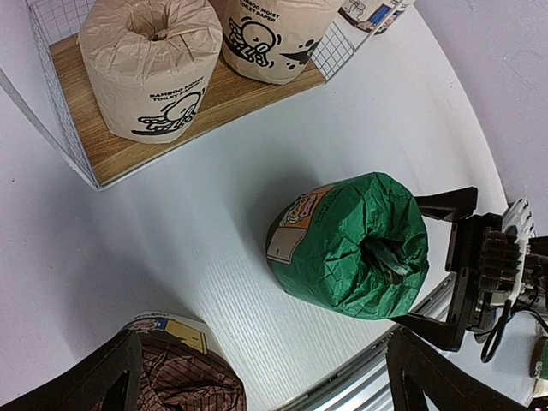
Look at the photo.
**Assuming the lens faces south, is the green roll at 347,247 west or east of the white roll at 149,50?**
west

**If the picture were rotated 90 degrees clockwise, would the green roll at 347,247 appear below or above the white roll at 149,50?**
below

